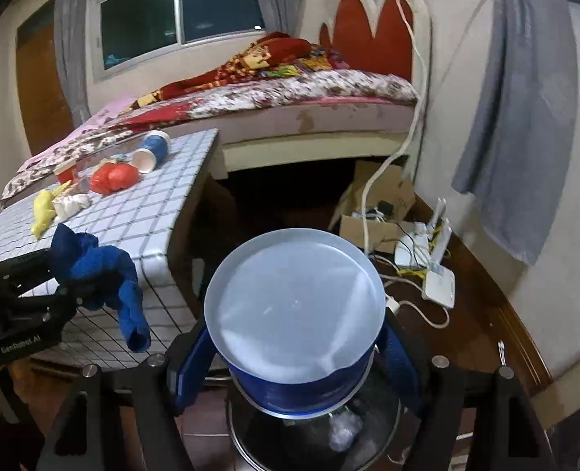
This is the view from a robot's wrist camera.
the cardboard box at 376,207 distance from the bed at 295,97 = 21.1 inches
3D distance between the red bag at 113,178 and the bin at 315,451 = 25.5 inches
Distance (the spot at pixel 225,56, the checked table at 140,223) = 81.5 inches
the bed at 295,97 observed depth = 27.5 inches
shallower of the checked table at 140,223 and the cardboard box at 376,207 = the checked table
